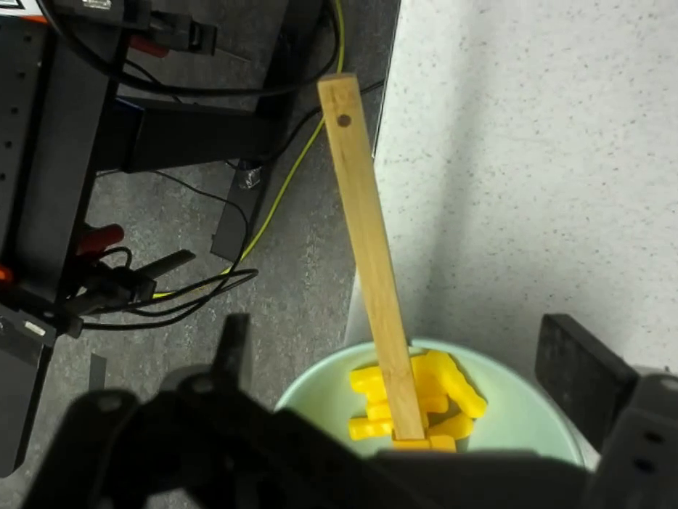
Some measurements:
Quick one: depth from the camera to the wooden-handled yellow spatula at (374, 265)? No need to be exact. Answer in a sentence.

The wooden-handled yellow spatula at (374, 265) is at a depth of 24 cm.

